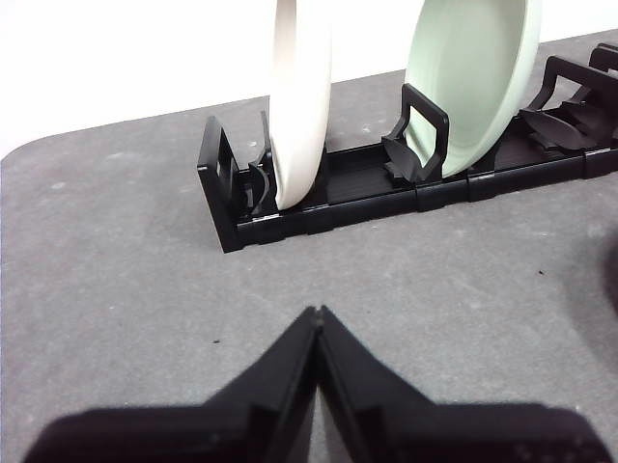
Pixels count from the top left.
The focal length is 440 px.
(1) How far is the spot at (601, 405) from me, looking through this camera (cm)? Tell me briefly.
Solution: The depth is 21.3 centimetres.
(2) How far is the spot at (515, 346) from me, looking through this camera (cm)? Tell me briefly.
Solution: The depth is 24.8 centimetres.
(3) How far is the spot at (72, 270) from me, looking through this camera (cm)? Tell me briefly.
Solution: The depth is 37.6 centimetres.
